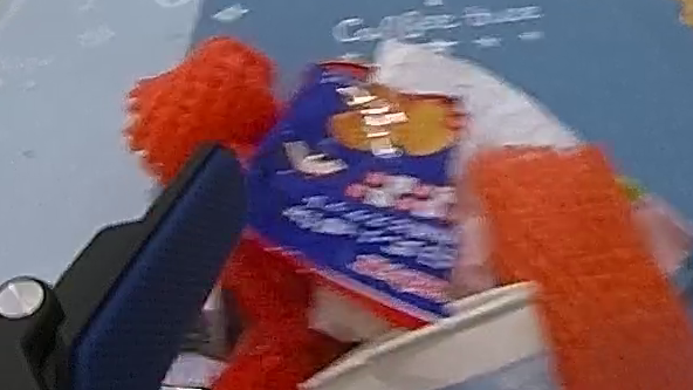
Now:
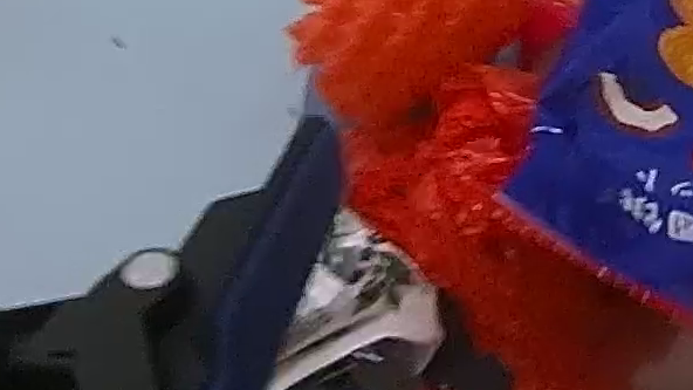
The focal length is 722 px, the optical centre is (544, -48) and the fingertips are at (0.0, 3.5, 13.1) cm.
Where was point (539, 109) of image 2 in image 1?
[250, 165]
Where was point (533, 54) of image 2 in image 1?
[266, 136]
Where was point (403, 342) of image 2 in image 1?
[200, 315]
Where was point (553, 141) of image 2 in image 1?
[254, 183]
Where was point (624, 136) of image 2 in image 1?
[299, 178]
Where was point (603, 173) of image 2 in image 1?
[282, 199]
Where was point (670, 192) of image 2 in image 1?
[324, 208]
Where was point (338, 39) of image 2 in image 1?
[148, 133]
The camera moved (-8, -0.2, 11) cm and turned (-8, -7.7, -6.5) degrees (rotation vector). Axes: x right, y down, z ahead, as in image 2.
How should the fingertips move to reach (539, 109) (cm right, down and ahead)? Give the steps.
Same point in image 1: (250, 165)
Lens distortion: too large to triangulate
Depth by eye ≈ 15.7 cm
Right of the camera = (x − centre x) × depth ÷ focal length = (539 − 544) × 15.7 ÷ 722 = -0.1 cm
Down from the camera = (y − centre y) × depth ÷ focal length = (109 − (-48)) × 15.7 ÷ 722 = 3.4 cm
Offset = (right, down, depth) − fingertips = (-0.1, 3.4, 15.7) − (0.0, 3.5, 13.1) = (-0.1, -0.1, 2.6) cm
If I closed now, would that point be between the fingertips? no
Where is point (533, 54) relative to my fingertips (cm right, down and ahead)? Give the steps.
Same point in image 1: (266, 136)
Lens distortion: too large to triangulate
Depth by eye ≈ 19.0 cm
Right of the camera = (x − centre x) × depth ÷ focal length = (533 − 544) × 19.0 ÷ 722 = -0.3 cm
Down from the camera = (y − centre y) × depth ÷ focal length = (54 − (-48)) × 19.0 ÷ 722 = 2.7 cm
Offset = (right, down, depth) − fingertips = (-0.3, 2.7, 19.0) − (0.0, 3.5, 13.1) = (-0.3, -0.8, 5.9) cm
If I closed now, would that point be between the fingertips? no
